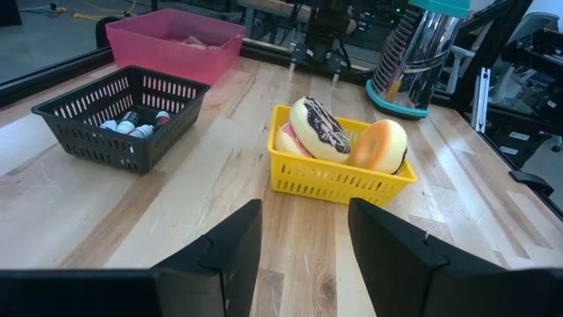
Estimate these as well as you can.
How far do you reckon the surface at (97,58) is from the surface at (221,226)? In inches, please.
Approximately 20.6 inches.
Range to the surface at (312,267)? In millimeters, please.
Maybe 245 millimeters.
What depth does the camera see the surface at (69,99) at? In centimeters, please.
Somewhere near 28.7 centimeters.
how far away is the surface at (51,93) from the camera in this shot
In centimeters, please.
I'd say 37.9 centimeters.
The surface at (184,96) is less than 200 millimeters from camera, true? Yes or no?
No.
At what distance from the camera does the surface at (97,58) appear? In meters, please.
0.469 meters or so.
